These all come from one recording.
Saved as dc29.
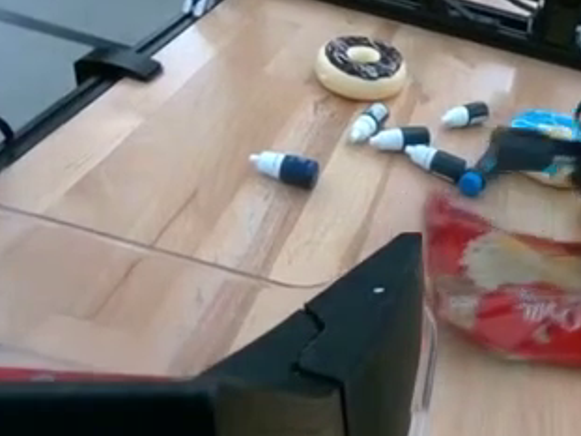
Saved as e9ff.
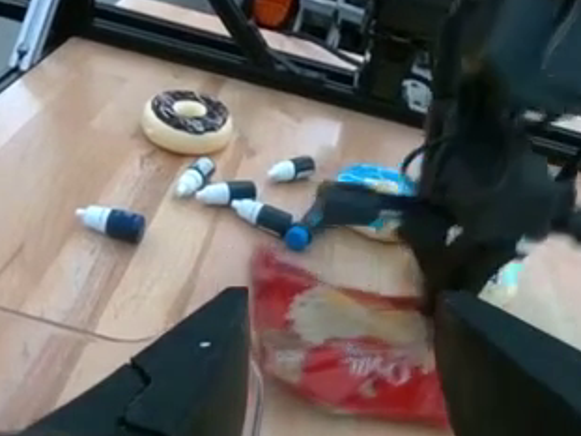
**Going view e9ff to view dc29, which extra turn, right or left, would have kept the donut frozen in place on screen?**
Right

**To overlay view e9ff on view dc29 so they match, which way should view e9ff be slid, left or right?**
Right

